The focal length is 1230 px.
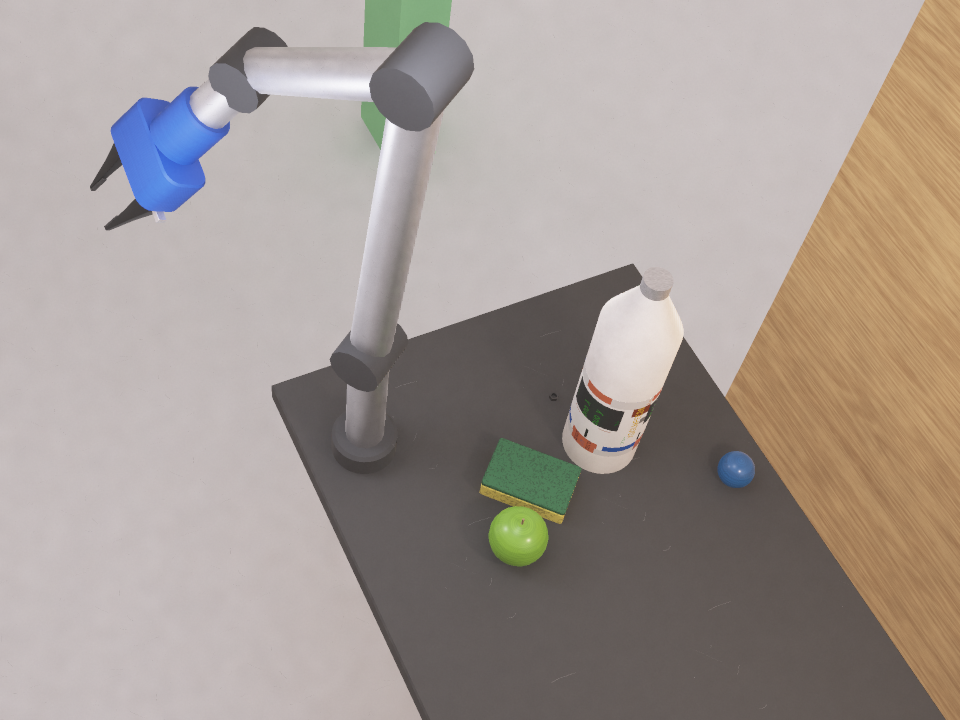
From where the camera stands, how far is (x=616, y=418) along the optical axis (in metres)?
1.324

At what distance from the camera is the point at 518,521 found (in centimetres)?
131.1

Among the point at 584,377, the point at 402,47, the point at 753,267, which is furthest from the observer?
the point at 753,267

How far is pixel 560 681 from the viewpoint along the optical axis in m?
1.278

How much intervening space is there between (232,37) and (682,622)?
208.4 centimetres

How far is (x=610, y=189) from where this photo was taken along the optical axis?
278.8 centimetres

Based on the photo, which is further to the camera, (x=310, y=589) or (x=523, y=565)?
(x=310, y=589)

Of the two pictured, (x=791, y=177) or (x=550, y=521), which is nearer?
(x=550, y=521)

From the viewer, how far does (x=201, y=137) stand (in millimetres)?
1199

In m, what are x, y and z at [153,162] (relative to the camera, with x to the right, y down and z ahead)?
(-0.324, -0.196, 1.218)

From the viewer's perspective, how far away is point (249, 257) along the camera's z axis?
2569 mm

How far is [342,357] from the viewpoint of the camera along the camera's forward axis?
4.014ft

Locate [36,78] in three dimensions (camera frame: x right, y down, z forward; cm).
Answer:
(-100.8, -64.0, 279.2)

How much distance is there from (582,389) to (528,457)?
113mm

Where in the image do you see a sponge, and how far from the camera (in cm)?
[530, 480], 137.7 cm

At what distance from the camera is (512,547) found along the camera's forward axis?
1304 millimetres

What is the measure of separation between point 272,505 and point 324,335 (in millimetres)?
394

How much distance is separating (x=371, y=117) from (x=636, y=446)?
1.555 m
